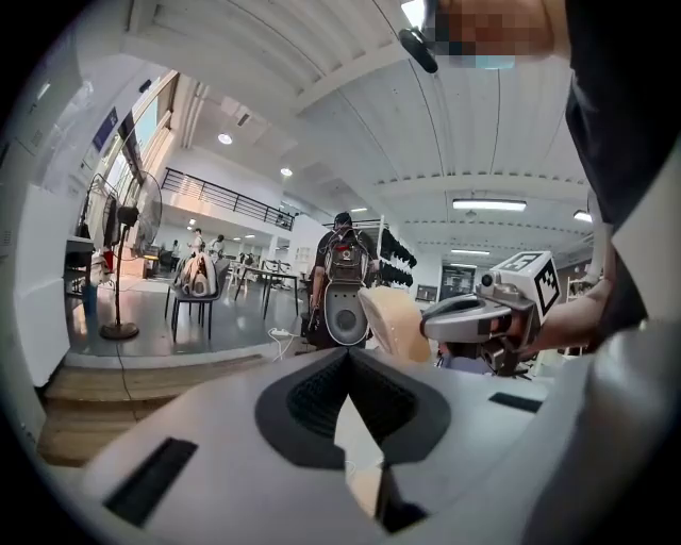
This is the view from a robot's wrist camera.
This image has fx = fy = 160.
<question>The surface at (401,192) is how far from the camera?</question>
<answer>2585 mm</answer>
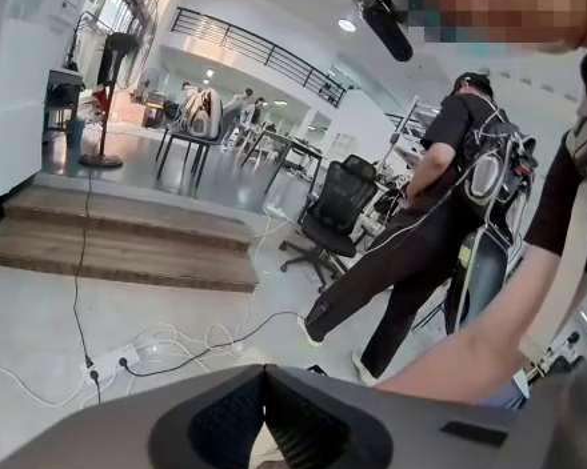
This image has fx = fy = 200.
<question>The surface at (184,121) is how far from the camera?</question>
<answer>1403 mm</answer>
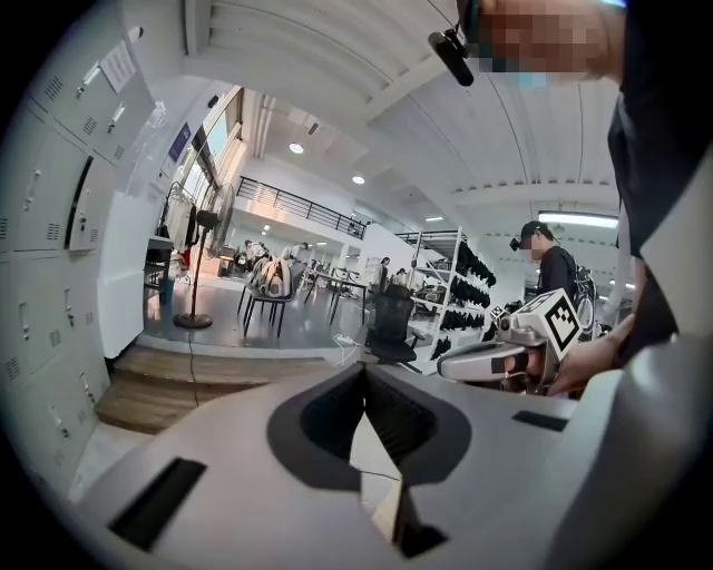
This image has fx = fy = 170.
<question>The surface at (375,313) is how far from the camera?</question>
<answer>2094 mm</answer>
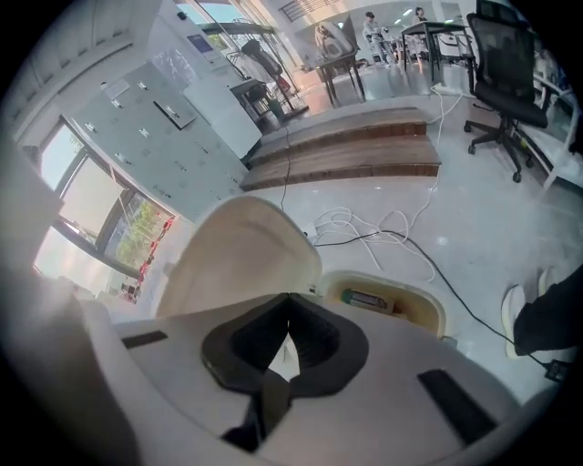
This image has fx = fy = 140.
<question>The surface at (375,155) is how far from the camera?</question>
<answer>754 mm</answer>
